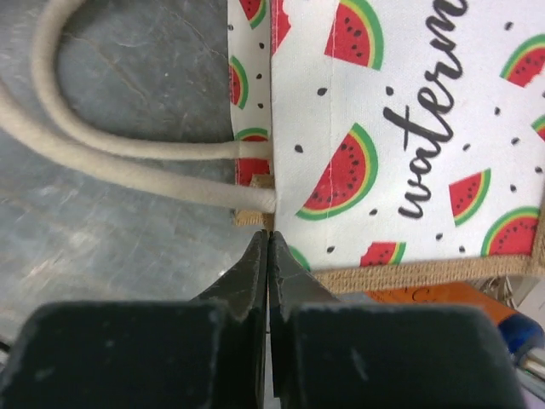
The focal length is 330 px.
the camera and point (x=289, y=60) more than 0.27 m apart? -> No.
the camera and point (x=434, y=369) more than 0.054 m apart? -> No.
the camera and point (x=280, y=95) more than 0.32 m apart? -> No.
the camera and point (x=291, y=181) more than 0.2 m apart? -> No.
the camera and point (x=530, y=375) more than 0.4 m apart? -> No.
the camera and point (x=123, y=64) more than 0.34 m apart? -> No.
